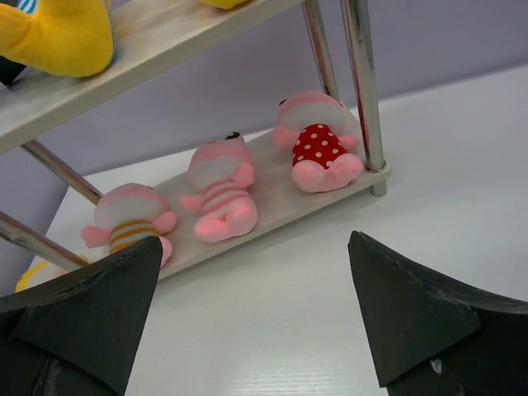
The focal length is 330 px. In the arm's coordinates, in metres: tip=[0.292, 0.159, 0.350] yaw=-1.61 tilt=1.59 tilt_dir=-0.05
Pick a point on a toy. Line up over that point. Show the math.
Toy: at (316, 128)
Spot straight below the gripper: (364, 387)
Gap right in the picture: about 0.014 m, ignoring height (the point only appears left of the landing spot because of the viewpoint)
Gap up in the picture: about 0.302 m
Picture right, in the arm's axes = (cos(yaw), sin(yaw)) = (cos(-1.61), sin(-1.61)) = (-0.039, -0.999)
Picture up, in the arm's axes = (-sin(yaw), cos(yaw)) = (0.999, -0.039)
Move = gap right * picture right + gap up * picture up = 0.014 * (-0.039, -0.999) + 0.302 * (0.999, -0.039) = (0.301, -0.026) m
Goal = tip + move = (0.292, 0.159) + (0.301, -0.026) = (0.593, 0.133) m
Length of the move = sqrt(0.301^2 + (-0.026)^2) = 0.302 m
Lined up already (within 0.02 m)? 0.302 >= 0.02, so no
